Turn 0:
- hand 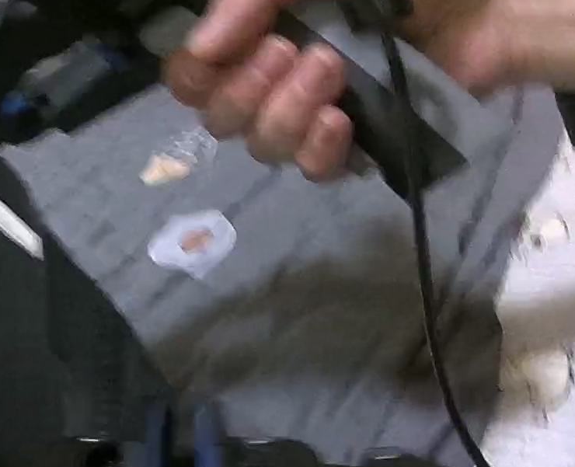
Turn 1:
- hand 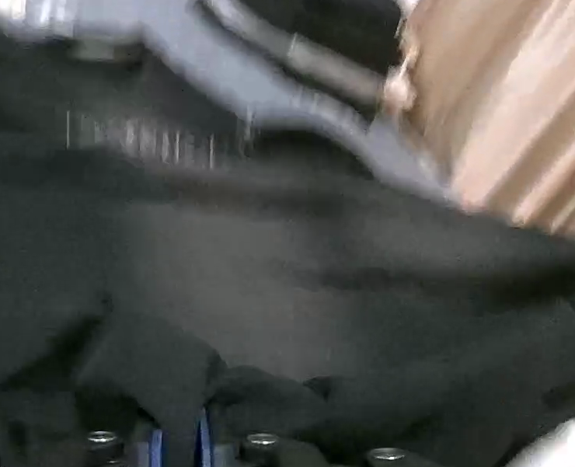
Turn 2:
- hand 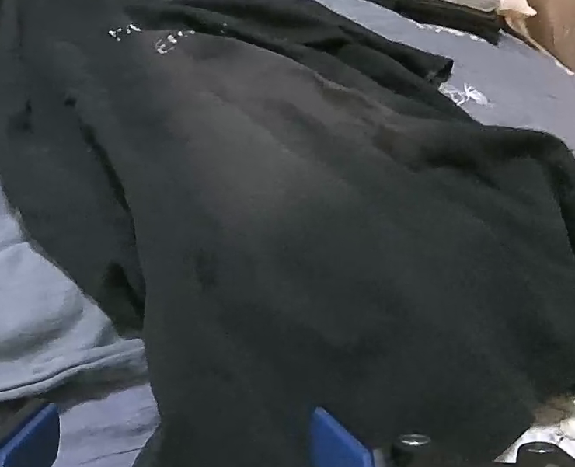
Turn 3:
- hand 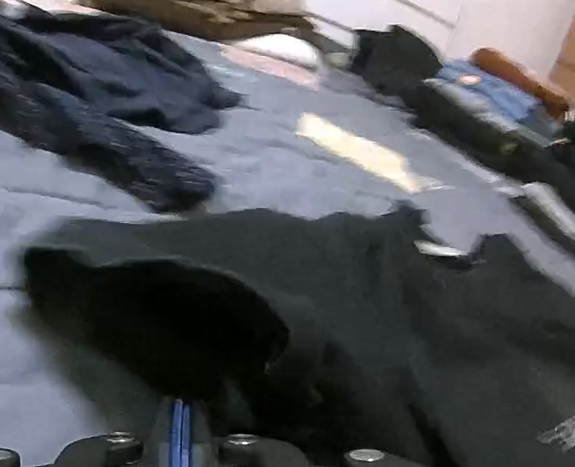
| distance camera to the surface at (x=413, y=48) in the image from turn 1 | 192.7 centimeters |
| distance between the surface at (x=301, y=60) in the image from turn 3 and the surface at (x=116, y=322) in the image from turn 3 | 132.3 centimeters |
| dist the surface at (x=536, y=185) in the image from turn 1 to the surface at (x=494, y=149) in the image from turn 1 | 18.4 centimeters |
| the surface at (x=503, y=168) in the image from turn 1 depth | 163.8 centimeters |
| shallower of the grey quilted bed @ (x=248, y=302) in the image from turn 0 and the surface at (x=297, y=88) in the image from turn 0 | The surface at (x=297, y=88) in the image from turn 0 |
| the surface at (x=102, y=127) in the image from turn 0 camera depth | 64.6 centimeters |
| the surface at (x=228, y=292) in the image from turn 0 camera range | 35.0 centimeters |
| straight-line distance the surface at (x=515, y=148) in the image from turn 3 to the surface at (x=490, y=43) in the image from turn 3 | 112.2 centimeters |
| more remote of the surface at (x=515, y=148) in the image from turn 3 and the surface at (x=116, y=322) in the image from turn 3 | The surface at (x=515, y=148) in the image from turn 3 |
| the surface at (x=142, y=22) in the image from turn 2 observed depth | 51.9 centimeters |
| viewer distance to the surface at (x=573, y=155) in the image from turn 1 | 147.0 centimeters |
